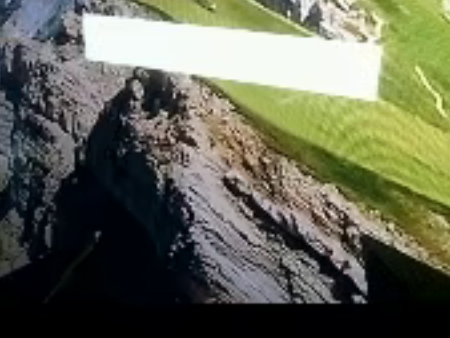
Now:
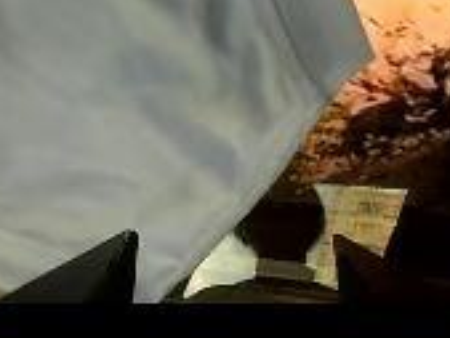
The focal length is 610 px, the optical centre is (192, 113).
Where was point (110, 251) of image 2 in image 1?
on the gripper
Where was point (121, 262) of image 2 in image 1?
on the gripper
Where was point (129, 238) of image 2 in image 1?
on the gripper
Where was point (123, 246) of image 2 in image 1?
on the gripper
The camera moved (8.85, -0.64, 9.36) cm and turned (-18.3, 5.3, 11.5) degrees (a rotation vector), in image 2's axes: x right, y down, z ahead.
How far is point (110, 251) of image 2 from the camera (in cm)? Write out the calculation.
Same point in image 1: it moves with the camera, so can't triangulate
Estimated depth ~ 14.5 cm
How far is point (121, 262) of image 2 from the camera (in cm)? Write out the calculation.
Same point in image 1: it moves with the camera, so can't triangulate
Estimated depth ~ 14.6 cm
